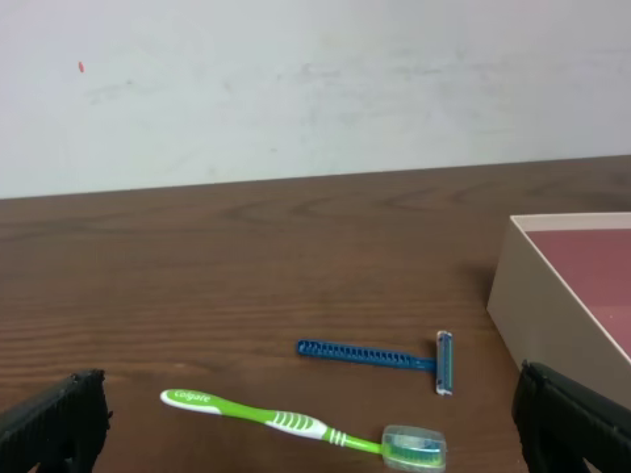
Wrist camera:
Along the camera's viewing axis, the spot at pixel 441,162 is 25 in out.
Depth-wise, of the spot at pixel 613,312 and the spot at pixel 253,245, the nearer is the spot at pixel 613,312.
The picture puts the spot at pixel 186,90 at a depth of 21 in.
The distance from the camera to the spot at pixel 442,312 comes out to 15 in.
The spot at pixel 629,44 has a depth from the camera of 23 in.
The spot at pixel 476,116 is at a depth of 24 in.
